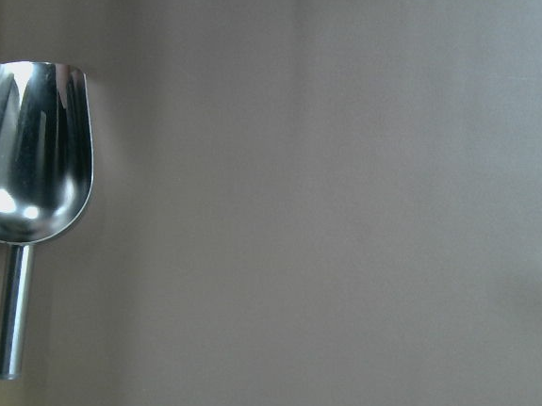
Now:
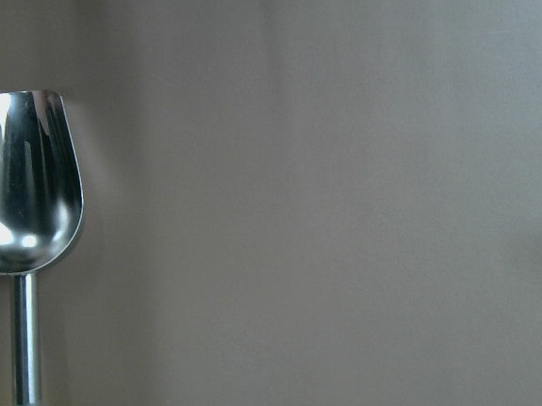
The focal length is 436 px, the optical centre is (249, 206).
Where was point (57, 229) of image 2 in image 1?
[61, 204]
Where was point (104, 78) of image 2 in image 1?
[129, 62]
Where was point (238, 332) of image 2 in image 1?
[223, 332]
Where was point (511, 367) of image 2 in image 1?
[481, 402]
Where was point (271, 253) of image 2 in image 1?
[267, 259]
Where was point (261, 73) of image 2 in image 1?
[284, 82]
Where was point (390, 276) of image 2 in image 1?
[379, 297]
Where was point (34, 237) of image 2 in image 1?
[36, 209]
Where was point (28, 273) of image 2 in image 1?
[26, 245]
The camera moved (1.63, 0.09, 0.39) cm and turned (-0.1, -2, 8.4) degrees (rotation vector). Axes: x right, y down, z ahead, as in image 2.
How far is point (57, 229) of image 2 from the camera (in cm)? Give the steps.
Same point in image 1: (61, 204)
Lens distortion: small
Without the rotation = (61, 204) rotated by (0.1, 2, -8.4) degrees = (80, 229)
Parallax in x = 80 - 57 = 23 px
Pixels from centre = 80 - 249 = -169 px
Depth = (focal length × move right - pixels from centre × move ahead) / parallax = (436 × 1.63 - (-169) × 0.39) / 23 = (710.68 - (-65.91)) / 23 = 776.59 / 23 = 33.8 cm
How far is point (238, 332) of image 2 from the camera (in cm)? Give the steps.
Same point in image 1: (223, 332)
Lens distortion: small
Without the rotation = (223, 332) rotated by (0.1, 2, -8.4) degrees = (257, 332)
Parallax in x = 257 - 238 = 19 px
Pixels from centre = 257 - 249 = 8 px
Depth = (focal length × move right - pixels from centre × move ahead) / parallax = (436 × 1.63 - 8 × 0.39) / 19 = (710.68 - 3.12) / 19 = 707.56 / 19 = 37.2 cm
